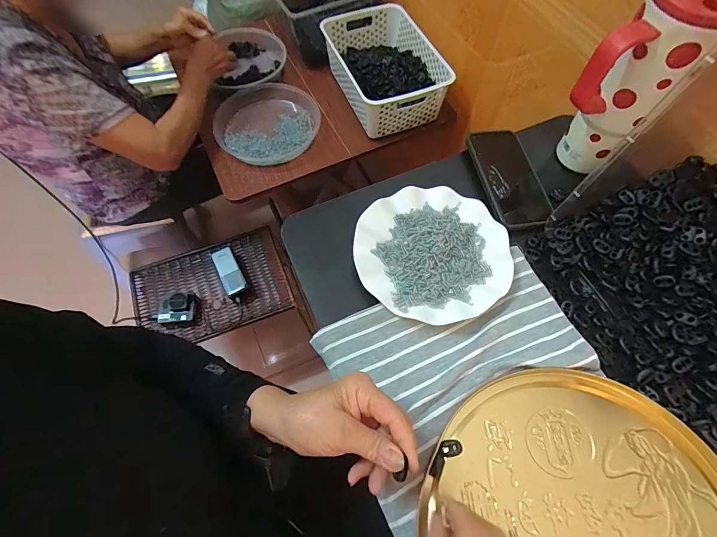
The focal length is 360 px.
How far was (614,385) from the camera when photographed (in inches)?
14.58

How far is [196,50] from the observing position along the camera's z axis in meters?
0.866

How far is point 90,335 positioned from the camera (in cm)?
34.9

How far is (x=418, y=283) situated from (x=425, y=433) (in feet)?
0.521

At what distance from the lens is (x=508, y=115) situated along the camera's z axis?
78.8cm

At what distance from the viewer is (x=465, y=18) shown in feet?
2.374

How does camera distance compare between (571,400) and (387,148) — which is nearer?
(571,400)

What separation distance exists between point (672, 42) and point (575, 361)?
1.064 ft

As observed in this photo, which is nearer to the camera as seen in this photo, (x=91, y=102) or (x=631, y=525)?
(x=631, y=525)

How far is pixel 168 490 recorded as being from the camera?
382 millimetres

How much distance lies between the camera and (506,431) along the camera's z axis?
1.193ft

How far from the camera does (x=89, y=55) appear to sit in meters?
0.801

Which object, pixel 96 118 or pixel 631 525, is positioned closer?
pixel 631 525

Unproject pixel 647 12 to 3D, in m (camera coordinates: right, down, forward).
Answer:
(0.288, -0.255, 0.359)

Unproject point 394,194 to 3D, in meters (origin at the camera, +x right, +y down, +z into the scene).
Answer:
(0.047, -0.097, 0.472)

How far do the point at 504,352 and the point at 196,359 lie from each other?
1.114ft

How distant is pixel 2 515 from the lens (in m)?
0.326

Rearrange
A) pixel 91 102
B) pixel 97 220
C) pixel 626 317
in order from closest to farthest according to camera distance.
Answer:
pixel 626 317
pixel 91 102
pixel 97 220

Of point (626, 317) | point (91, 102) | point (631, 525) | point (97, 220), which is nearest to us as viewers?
point (631, 525)

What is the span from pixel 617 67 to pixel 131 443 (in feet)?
2.147

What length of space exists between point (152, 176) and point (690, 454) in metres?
1.094

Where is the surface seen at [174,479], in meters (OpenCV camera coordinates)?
(-0.196, 0.225, 0.384)

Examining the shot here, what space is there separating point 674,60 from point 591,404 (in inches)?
14.13
